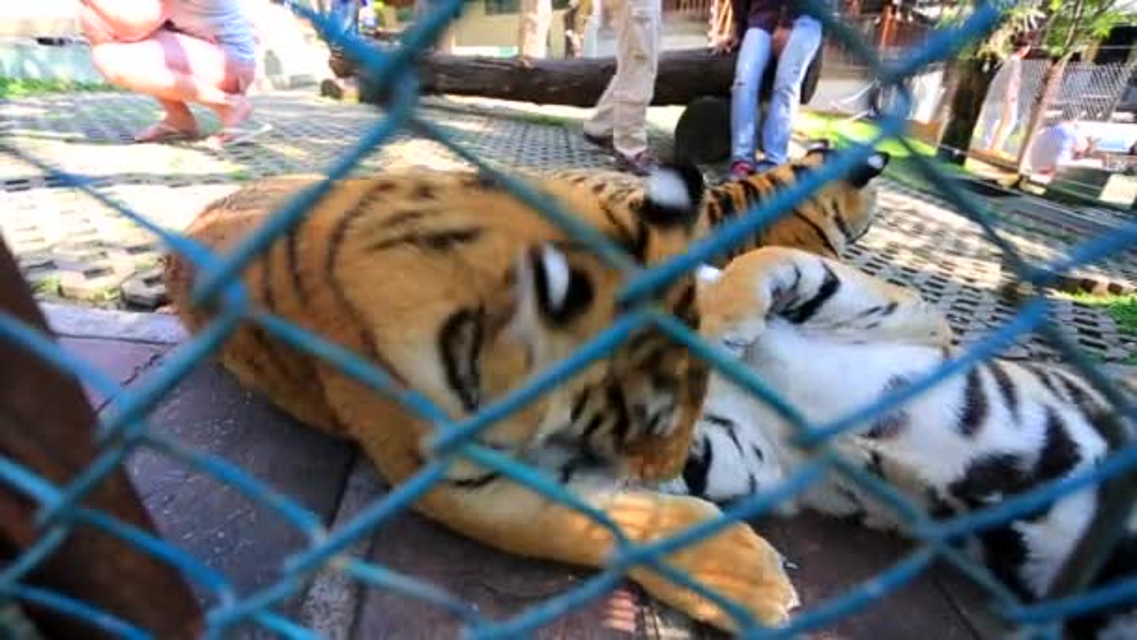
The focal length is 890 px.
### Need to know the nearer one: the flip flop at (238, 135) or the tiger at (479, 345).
the tiger

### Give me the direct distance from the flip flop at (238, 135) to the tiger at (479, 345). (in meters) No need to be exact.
2.78 m

